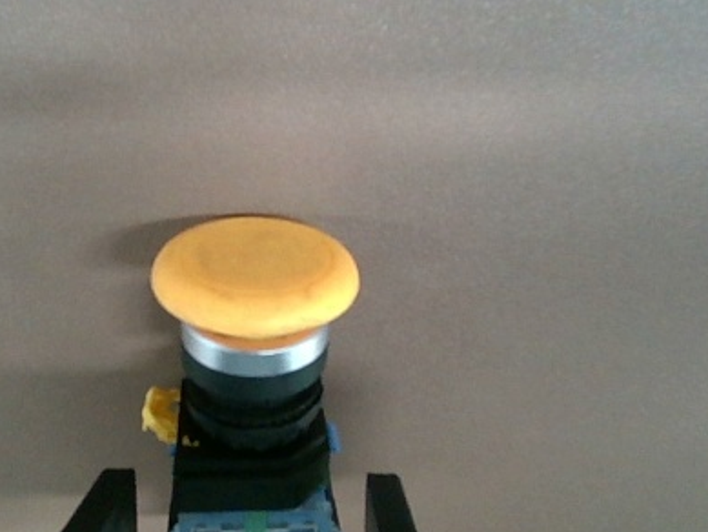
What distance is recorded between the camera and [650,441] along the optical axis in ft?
0.622

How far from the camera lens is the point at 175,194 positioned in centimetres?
14.0

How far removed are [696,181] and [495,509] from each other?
97mm

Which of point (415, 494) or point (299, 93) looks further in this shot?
point (415, 494)

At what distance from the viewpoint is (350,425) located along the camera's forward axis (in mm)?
172

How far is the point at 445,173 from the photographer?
0.147 metres

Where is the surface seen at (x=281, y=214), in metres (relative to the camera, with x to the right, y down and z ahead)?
(-0.015, -0.011, 0.146)

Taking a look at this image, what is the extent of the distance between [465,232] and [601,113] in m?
0.036

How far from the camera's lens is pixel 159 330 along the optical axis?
0.153 m

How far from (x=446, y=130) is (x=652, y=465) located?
4.41 inches

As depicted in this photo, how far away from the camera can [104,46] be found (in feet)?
0.412

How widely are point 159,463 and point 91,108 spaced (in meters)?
0.087

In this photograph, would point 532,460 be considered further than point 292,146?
Yes

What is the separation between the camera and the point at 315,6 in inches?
5.08

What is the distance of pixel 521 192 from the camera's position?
0.152 meters

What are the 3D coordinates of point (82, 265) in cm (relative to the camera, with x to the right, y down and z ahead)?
(-5.7, 0.0, 14.3)

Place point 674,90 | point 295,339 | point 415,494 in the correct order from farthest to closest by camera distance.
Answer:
1. point 415,494
2. point 674,90
3. point 295,339

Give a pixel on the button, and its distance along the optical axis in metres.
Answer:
[250,368], 0.127 metres
